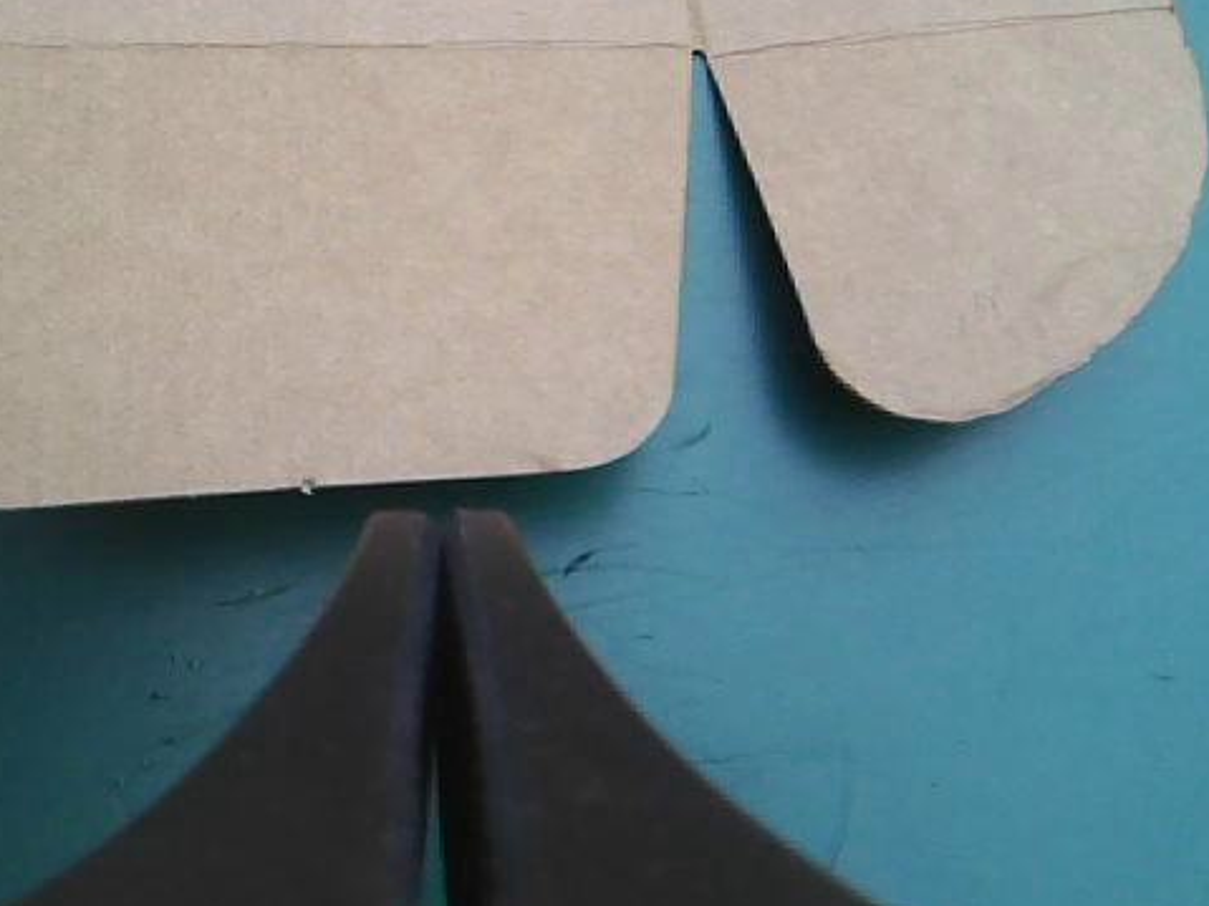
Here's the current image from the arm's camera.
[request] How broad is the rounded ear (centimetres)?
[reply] 8.3 cm
